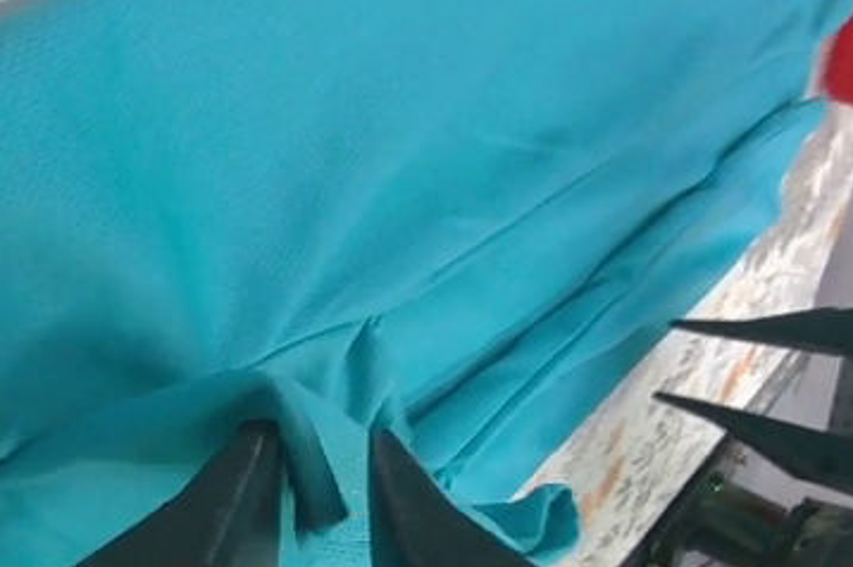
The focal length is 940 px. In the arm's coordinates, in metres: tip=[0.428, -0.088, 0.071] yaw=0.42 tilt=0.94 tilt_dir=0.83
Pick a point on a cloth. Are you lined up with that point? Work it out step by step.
Cloth: at (399, 165)
Going straight down, the gripper lands at: (199, 383)
Gap right in the picture: about 0.081 m
Gap up in the picture: about 0.011 m
Picture right, in the arm's axes = (cos(yaw), sin(yaw)) = (cos(0.42), sin(0.42)) = (0.913, 0.408)
Picture up, in the arm's axes = (-sin(yaw), cos(yaw)) = (-0.408, 0.913)
Move = gap right * picture right + gap up * picture up = 0.081 * (0.913, 0.408) + 0.011 * (-0.408, 0.913) = (0.069, 0.043) m
Target = tip + move = (0.428, -0.088) + (0.069, 0.043) = (0.497, -0.045) m
Distance to move = sqrt(0.069^2 + 0.043^2) = 0.081 m
Lined up (within 0.02 m)? 0.081 >= 0.02, so no
